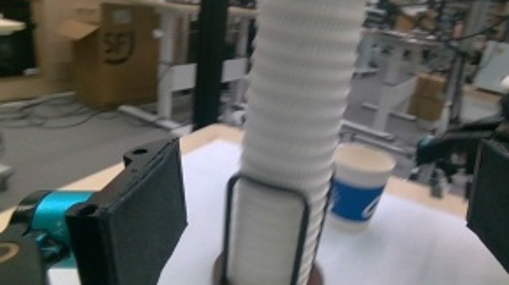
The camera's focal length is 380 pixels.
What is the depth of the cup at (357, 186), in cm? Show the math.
Physical span ≈ 10.5 cm
Edges: (348, 226), (368, 146)
Apparent span = √((368 - 348)² + (226 - 146)²) = 82 px
Distance from the camera = focal length × physical span / apparent span = 380 × 10.5 / 82 = 48.7 cm
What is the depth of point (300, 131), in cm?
27.7
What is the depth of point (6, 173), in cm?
146.9
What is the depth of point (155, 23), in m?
2.47
